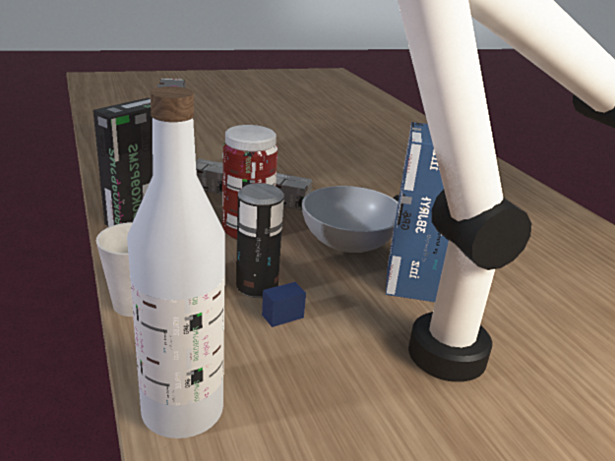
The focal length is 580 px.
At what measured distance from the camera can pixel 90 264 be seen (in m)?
1.988

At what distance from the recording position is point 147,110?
0.791 m

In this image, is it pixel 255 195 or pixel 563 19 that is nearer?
pixel 563 19

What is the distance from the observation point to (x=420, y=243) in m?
0.702

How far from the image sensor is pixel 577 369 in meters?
0.646

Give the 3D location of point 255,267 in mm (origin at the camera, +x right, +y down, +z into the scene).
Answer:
(-62, 44, 692)

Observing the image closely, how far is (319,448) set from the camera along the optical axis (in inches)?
20.54

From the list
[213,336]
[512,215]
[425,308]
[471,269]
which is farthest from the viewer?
[425,308]

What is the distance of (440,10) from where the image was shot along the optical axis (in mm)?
419

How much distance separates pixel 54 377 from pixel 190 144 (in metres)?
1.307

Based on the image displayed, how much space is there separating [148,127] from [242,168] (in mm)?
147

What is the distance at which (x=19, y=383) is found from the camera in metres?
1.484

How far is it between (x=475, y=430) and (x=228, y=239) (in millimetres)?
431

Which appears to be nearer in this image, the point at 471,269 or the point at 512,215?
the point at 512,215

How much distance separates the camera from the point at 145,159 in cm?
81.8

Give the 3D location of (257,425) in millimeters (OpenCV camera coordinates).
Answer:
(-46, 180, 540)

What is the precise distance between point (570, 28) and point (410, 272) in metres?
0.324

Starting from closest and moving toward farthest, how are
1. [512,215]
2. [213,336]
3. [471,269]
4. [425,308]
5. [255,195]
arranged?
1. [213,336]
2. [512,215]
3. [471,269]
4. [255,195]
5. [425,308]

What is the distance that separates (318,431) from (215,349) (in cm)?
13.0

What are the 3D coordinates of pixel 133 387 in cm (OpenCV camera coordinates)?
(-17.0, 15.3, 56.9)

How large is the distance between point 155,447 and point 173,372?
80 millimetres

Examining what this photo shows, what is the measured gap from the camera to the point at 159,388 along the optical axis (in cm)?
49.4
